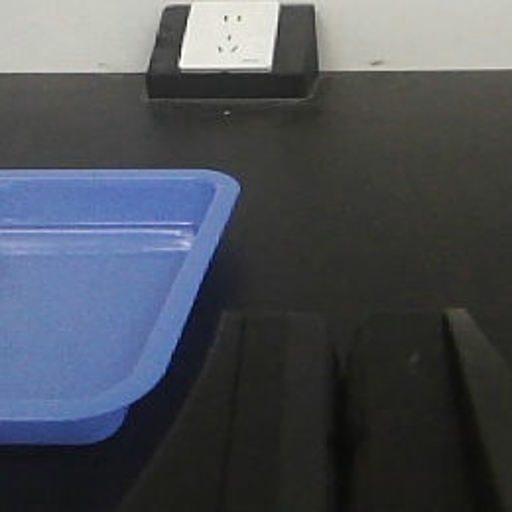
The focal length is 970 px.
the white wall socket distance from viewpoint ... 35 inches
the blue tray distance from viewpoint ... 22 inches
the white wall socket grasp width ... 3 inches
